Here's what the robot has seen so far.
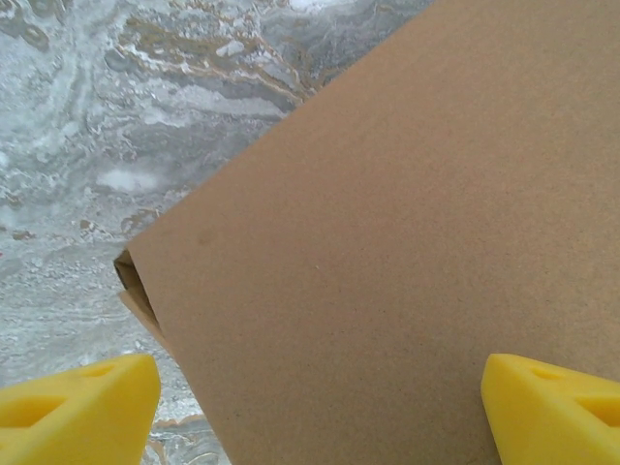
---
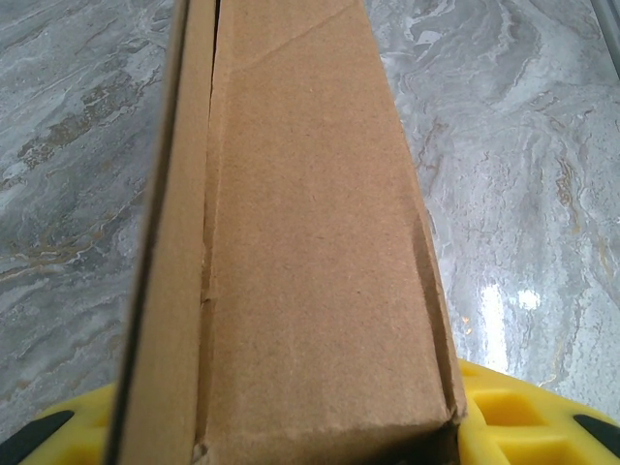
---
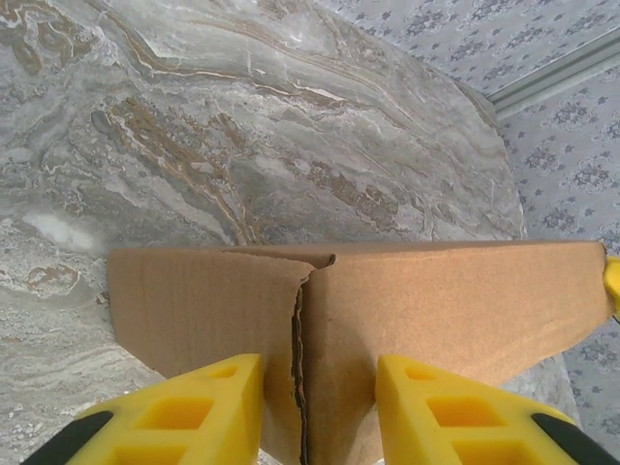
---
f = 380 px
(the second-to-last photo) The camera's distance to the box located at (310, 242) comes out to 2.8 inches.
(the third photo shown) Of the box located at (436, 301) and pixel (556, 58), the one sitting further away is pixel (556, 58).
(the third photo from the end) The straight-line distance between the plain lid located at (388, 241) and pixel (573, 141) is 3.0 inches.
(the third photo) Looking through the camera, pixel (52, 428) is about 7.0 inches away.
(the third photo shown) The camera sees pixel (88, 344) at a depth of 7.7 inches.
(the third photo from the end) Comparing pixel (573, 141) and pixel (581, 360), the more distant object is pixel (573, 141).
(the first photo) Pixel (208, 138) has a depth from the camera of 8.6 inches.
